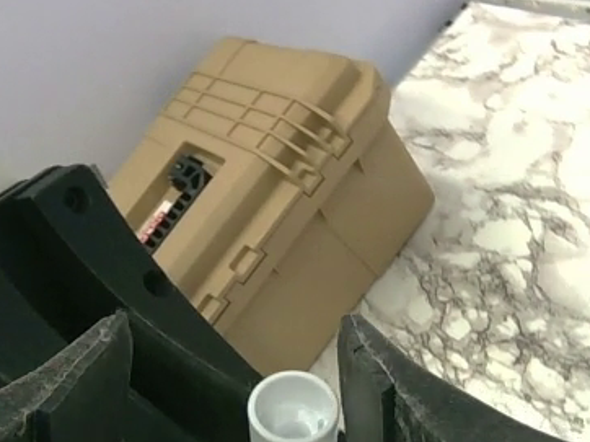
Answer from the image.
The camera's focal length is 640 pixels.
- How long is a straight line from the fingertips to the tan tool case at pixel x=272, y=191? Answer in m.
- 0.382 m.
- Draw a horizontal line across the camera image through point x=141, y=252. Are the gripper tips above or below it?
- Below.
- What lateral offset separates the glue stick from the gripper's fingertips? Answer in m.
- 0.014 m to the right.
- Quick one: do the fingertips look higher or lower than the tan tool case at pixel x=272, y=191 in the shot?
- Lower.
